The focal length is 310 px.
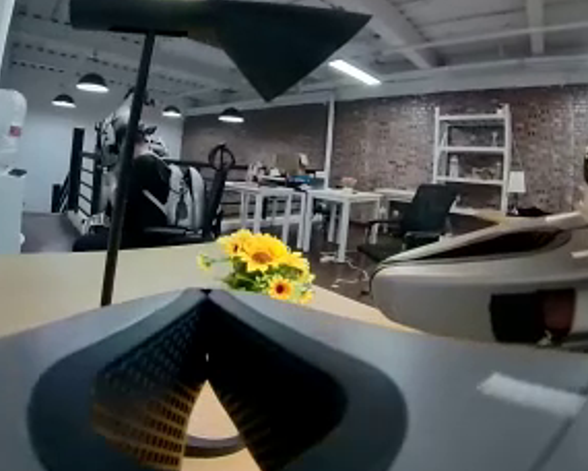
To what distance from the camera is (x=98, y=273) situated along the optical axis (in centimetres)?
62.0

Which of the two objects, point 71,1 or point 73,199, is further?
point 73,199

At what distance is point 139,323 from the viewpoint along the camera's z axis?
0.078 m

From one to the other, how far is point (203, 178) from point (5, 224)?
3.847ft

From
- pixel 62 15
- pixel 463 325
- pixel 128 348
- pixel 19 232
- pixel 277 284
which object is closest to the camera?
pixel 128 348

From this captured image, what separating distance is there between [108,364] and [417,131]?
5.322 metres

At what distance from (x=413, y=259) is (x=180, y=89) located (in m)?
4.785

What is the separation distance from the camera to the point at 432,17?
10.348 ft

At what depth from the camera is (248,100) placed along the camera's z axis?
439.0 centimetres

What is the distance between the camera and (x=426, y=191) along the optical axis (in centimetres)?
260.6

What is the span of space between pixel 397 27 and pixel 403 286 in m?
3.883

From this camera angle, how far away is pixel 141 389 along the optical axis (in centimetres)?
7.2

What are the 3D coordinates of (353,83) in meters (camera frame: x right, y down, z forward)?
(1.111, -2.449, 4.880)

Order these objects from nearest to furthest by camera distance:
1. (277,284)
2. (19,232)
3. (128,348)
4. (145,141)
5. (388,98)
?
(128,348)
(277,284)
(19,232)
(145,141)
(388,98)

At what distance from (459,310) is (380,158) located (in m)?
5.300

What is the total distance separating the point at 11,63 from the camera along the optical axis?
2.681 meters

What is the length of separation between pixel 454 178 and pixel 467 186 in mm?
227

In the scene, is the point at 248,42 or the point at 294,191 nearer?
the point at 248,42

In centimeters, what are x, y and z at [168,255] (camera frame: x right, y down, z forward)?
(-35.1, 6.9, 85.3)

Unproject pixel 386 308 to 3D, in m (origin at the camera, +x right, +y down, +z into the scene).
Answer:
(0.042, 0.034, 0.150)

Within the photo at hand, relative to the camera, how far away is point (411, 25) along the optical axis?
11.055ft

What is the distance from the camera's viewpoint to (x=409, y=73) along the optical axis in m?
4.328

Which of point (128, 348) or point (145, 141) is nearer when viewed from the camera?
point (128, 348)
